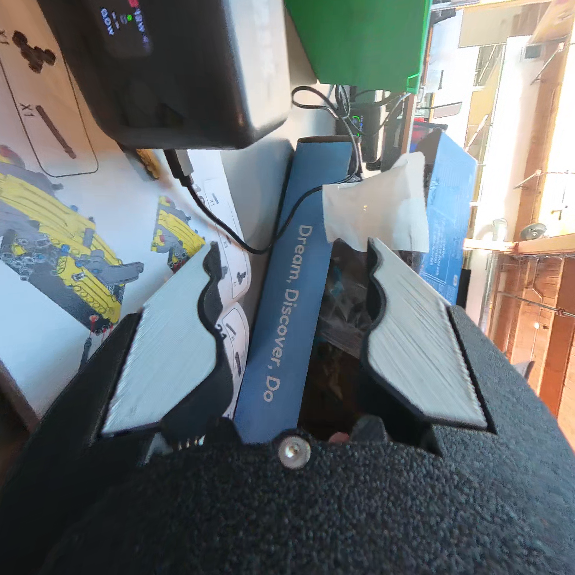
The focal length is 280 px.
Input: Of pixel [562, 399] and pixel [147, 329], which is a longer way from the camera?
Output: Pixel [562, 399]
Input: I want to know how far pixel [147, 329] is from pixel [268, 330]. Answer in cm.
Output: 16.1 cm
Input: How far is pixel [427, 76] from me, looking through this camera in cm?
Output: 376.5 cm
Input: How far does the camera sit from pixel [259, 200] in cm?
Output: 22.4 cm
Input: What's nearer the camera in this picture, pixel [229, 187] or pixel [366, 390]?
Output: Pixel [366, 390]
Input: quick q: pixel [268, 330] under 50 cm from the cam?
Output: Yes
